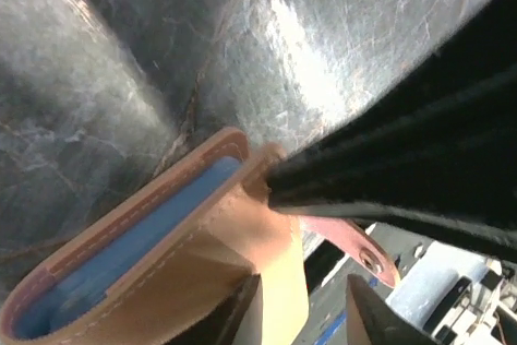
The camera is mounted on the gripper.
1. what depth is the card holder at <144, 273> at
10 cm
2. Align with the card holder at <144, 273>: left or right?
left
